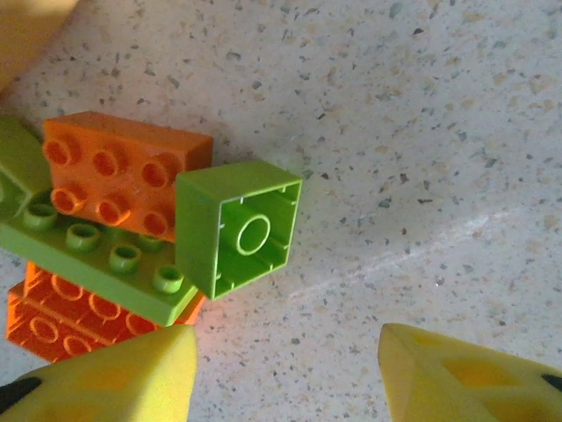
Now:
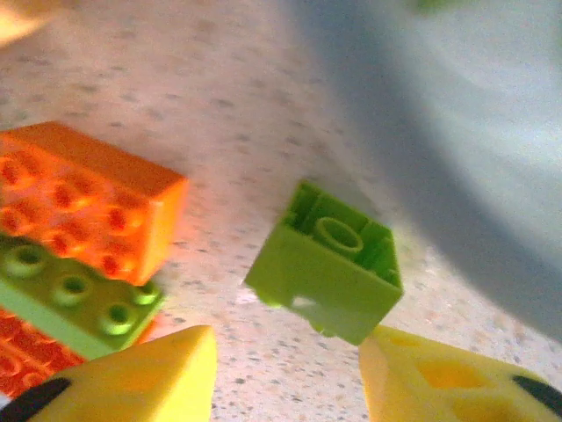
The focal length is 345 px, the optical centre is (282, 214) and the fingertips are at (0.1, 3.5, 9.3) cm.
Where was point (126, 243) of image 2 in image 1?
[165, 201]
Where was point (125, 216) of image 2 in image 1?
[160, 175]
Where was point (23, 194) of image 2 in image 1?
[70, 172]
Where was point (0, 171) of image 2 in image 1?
[49, 155]
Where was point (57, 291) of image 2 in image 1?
[112, 259]
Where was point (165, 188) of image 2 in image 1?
[193, 144]
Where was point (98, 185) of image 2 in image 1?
[133, 149]
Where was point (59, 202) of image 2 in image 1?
[101, 172]
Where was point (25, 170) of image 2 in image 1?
[69, 149]
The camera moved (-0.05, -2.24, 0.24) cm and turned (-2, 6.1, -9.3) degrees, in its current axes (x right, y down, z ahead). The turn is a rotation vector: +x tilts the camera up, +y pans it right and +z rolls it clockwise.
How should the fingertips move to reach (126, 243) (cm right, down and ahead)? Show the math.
Same point in image 1: (165, 201)
Lens distortion: small
Without the rotation = (165, 201) rotated by (2, -6.1, 9.3) degrees = (127, 165)
Shift in y = 165 − 243 = -78 px
Pixels from centre = 165 − 214 = -49 px
Depth = (focal length × move down − pixels from centre × move ahead) ÷ shift = (345 × (-2.24) − (-49) × 0.24) ÷ (-78) = (-772.8 − (-11.76)) ÷ (-78) = -761.04 ÷ (-78) = 9.8 cm
Right of the camera = (x − centre x) × depth ÷ focal length = (126 − 282) × 9.8 ÷ 345 = -4.4 cm
Down from the camera = (y − centre y) × depth ÷ focal length = (243 − 214) × 9.8 ÷ 345 = 0.8 cm
Offset = (right, down, depth) − fingertips = (-4.4, 0.8, 9.8) − (0.1, 3.5, 9.3) = (-4.5, -2.7, 0.5) cm
Between the fingers? no
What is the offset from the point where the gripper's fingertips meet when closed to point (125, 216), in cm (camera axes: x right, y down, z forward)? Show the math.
Same point in image 1: (160, 175)
Lens distortion: small
Without the rotation = (160, 175) rotated by (2, -6.1, 9.3) degrees = (126, 138)
Shift in y = 138 − 216 = -78 px
Pixels from centre = 138 − 214 = -76 px
Depth = (focal length × move down − pixels from centre × move ahead) ÷ shift = (345 × (-2.24) − (-76) × 0.24) ÷ (-78) = (-772.8 − (-18.24)) ÷ (-78) = -754.56 ÷ (-78) = 9.7 cm
Right of the camera = (x − centre x) × depth ÷ focal length = (125 − 282) × 9.7 ÷ 345 = -4.4 cm
Down from the camera = (y − centre y) × depth ÷ focal length = (216 − 214) × 9.7 ÷ 345 = 0.1 cm
Offset = (right, down, depth) − fingertips = (-4.4, 0.1, 9.7) − (0.1, 3.5, 9.3) = (-4.5, -3.4, 0.4) cm
Between the fingers? no
